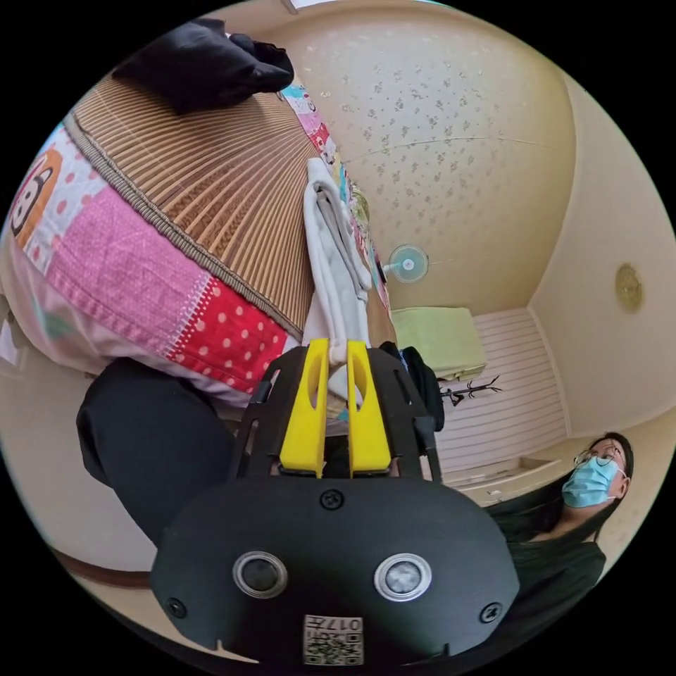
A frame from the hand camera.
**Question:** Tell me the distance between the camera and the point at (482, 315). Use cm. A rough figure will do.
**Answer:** 342

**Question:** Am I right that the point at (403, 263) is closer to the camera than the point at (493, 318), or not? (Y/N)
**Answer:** Y

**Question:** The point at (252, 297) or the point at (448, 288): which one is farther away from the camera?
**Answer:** point at (448, 288)

